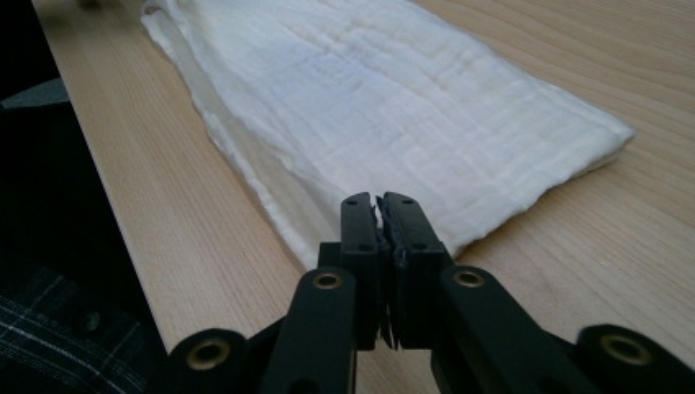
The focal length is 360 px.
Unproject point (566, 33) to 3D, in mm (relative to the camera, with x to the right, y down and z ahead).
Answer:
(119, -89, 192)

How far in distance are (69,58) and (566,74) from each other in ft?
1.11

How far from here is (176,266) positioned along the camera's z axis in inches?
5.81

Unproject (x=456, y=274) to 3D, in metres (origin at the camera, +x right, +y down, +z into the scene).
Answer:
(0.022, 0.015, 0.070)

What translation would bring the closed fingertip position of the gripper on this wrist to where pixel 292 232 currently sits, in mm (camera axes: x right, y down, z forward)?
(-30, 7, 28)

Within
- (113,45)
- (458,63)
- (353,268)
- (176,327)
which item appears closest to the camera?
(353,268)

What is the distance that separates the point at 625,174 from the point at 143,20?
1.099 ft

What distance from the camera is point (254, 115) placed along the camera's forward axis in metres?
0.19

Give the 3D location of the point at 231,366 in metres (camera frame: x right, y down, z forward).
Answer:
(-0.017, 0.025, 0.053)

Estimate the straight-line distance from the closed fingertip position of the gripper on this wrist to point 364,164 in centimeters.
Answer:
5.4

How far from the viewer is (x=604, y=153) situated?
0.460ft

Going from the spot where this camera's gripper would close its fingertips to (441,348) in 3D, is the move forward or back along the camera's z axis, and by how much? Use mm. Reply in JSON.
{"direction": "back", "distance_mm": 42}

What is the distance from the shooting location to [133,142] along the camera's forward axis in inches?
7.89

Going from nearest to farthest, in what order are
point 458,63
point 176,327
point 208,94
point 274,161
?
1. point 176,327
2. point 274,161
3. point 458,63
4. point 208,94

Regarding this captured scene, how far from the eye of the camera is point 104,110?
0.22 m

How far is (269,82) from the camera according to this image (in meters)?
0.21

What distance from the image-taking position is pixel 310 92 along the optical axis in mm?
198

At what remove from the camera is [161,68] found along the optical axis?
0.787 ft

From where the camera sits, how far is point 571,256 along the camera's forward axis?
124 mm

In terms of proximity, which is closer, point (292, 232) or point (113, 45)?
point (292, 232)

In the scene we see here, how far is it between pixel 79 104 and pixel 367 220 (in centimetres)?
24.1

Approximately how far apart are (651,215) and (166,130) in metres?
0.23

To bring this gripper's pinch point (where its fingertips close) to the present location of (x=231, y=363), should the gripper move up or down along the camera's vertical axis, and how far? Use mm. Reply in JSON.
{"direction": "down", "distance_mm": 19}

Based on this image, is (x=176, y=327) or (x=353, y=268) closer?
(x=353, y=268)

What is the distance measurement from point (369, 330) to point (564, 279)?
81 millimetres

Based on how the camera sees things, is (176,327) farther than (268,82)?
No

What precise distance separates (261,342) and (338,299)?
0.050ft
